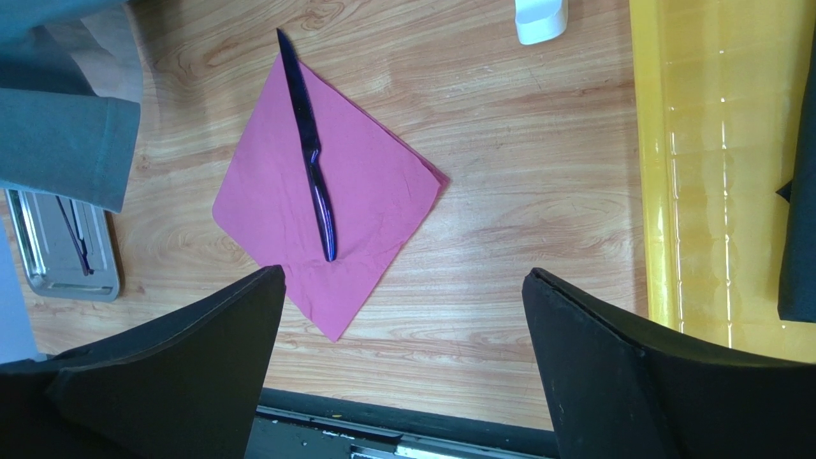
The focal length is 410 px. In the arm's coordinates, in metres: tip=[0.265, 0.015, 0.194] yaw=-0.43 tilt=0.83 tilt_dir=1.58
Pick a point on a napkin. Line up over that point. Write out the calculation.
Napkin: pixel (386, 185)
Spot straight below the gripper: (505, 217)
Offset right in the picture ≈ -0.100 m
Offset up in the picture ≈ 0.023 m
Picture right, in the arm's axes = (cos(yaw), sin(yaw)) = (cos(-0.43), sin(-0.43)) = (0.909, -0.417)
Picture up, in the arm's axes = (-sin(yaw), cos(yaw)) = (0.417, 0.909)
Move = offset right × picture right + offset up × picture up = -0.100 × (0.909, -0.417) + 0.023 × (0.417, 0.909) = (-0.081, 0.063) m
Goal = tip + move = (0.265, 0.015) + (-0.081, 0.063) = (0.184, 0.078) m
Length of the move = √((-0.081)² + 0.063²) = 0.103 m
Lined up before moving (within 0.02 m)? 0.103 ≥ 0.02, so no
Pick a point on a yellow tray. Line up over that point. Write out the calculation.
Yellow tray: pixel (721, 50)
Spot straight below the gripper: (505, 217)
Offset right in the picture ≈ 0.124 m
Offset up in the picture ≈ 0.104 m
Picture right, in the arm's axes = (cos(yaw), sin(yaw)) = (cos(-0.43), sin(-0.43)) = (0.909, -0.417)
Picture up, in the arm's axes = (-sin(yaw), cos(yaw)) = (0.417, 0.909)
Move = offset right × picture right + offset up × picture up = 0.124 × (0.909, -0.417) + 0.104 × (0.417, 0.909) = (0.156, 0.043) m
Goal = tip + move = (0.265, 0.015) + (0.156, 0.043) = (0.421, 0.058) m
Length of the move = √(0.156² + 0.043²) = 0.162 m
Lined up before moving (within 0.02 m)? 0.162 ≥ 0.02, so no
